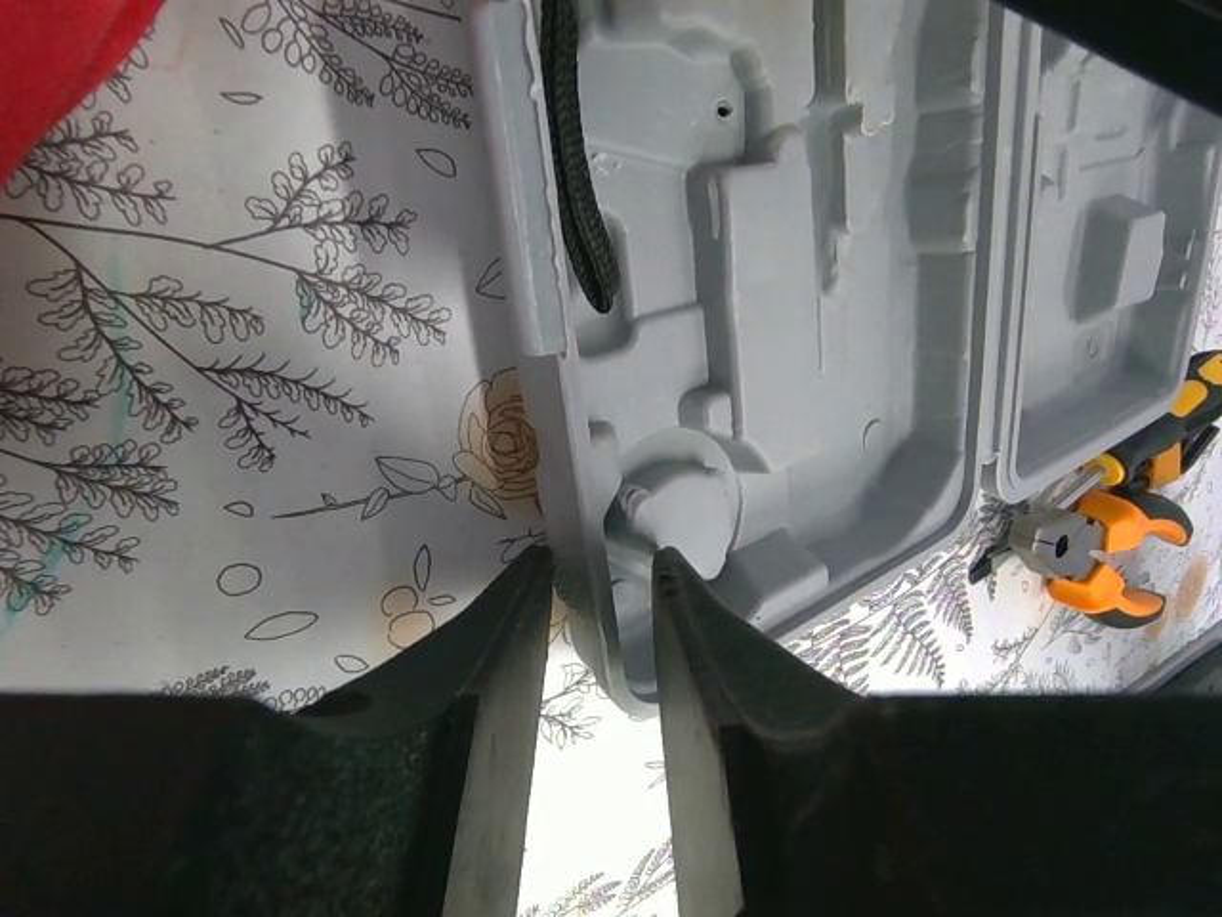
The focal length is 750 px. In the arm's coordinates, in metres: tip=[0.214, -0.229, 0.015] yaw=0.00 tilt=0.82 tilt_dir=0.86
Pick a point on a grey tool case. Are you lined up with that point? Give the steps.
Grey tool case: pixel (909, 228)
Spot straight below the gripper: (596, 561)
Offset right in the picture ≈ 0.091 m
Offset up in the picture ≈ 0.066 m
Picture right, in the arm's axes = (cos(yaw), sin(yaw)) = (cos(0.00), sin(0.00)) = (1.000, 0.000)
Picture up, in the arm's axes = (-sin(yaw), cos(yaw)) = (0.000, 1.000)
Move = offset right × picture right + offset up × picture up = 0.091 × (1.000, 0.000) + 0.066 × (0.000, 1.000) = (0.091, 0.066) m
Target = tip + move = (0.214, -0.229) + (0.091, 0.066) = (0.305, -0.163) m
Distance to move = √(0.091² + 0.066²) = 0.112 m
Lined up (within 0.02 m)? 0.112 ≥ 0.02, so no
